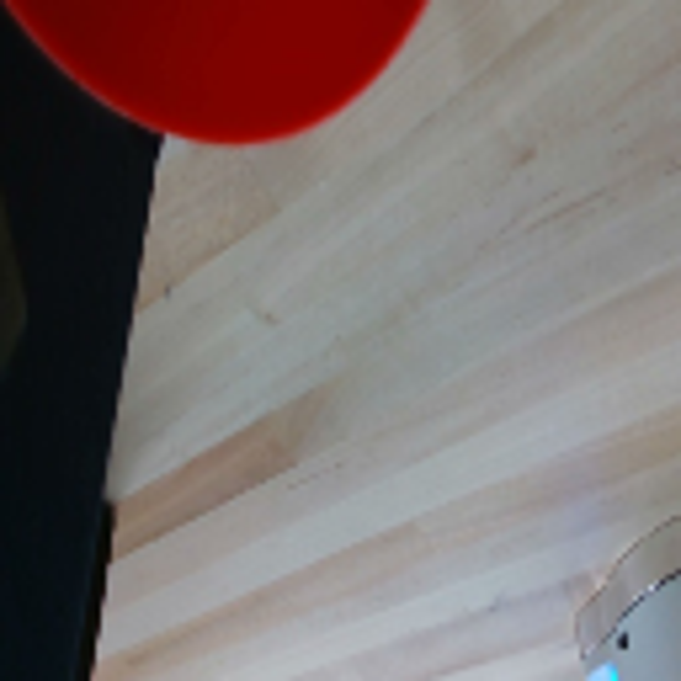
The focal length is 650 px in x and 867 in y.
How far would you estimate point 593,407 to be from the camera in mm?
310

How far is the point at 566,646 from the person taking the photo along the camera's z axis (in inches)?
18.97

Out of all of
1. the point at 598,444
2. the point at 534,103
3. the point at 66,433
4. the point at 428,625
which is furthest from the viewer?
the point at 428,625

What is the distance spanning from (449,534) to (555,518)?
60 mm

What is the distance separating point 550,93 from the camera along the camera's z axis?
21.0 centimetres

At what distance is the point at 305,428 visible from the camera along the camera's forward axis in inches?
12.50

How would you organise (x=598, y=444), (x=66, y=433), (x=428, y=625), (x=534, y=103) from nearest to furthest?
1. (x=66, y=433)
2. (x=534, y=103)
3. (x=598, y=444)
4. (x=428, y=625)

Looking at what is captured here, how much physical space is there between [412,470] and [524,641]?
7.85 inches

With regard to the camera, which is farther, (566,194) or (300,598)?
(300,598)

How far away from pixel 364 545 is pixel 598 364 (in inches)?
6.42

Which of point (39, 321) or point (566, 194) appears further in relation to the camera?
point (566, 194)

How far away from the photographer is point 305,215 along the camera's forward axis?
0.777 ft

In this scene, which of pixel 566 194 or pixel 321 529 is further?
pixel 321 529

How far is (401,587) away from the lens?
1.393ft

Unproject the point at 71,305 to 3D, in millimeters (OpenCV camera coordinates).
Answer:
(-62, -6, 151)

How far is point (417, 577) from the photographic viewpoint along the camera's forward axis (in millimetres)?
415

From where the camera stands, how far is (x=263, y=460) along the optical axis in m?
0.332

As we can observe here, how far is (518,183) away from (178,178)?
0.118 meters

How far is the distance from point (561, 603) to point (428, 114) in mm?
317

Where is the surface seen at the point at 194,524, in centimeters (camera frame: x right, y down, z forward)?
(-8.2, 7.7, 36.7)

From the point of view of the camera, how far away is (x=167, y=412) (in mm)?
304

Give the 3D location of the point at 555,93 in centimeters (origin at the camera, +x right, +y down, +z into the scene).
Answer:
(6.8, -5.8, 21.0)

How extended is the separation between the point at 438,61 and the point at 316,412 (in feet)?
0.479
